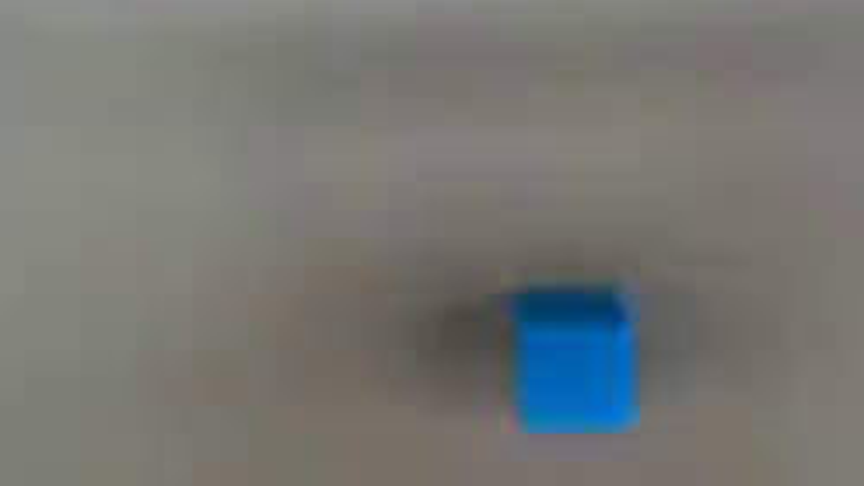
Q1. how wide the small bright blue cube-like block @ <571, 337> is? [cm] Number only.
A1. 3.8

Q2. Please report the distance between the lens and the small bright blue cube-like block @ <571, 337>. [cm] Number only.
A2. 42.0

